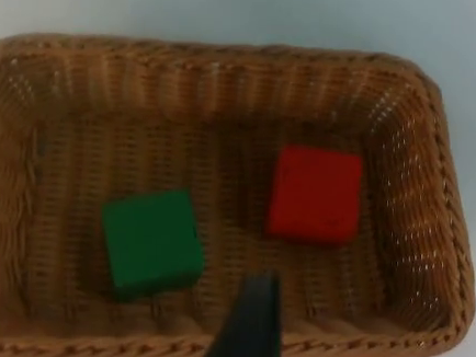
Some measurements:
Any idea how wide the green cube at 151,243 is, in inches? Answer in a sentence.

The real width of the green cube at 151,243 is roughly 2 in.

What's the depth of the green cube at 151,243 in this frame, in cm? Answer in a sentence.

The camera is separated from the green cube at 151,243 by 37 cm.

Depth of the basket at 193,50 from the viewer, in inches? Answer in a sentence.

The z-distance from the camera to the basket at 193,50 is 17 in.

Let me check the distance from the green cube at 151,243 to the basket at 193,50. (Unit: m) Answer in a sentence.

The basket at 193,50 lies at a distance from the green cube at 151,243 of about 0.13 m.

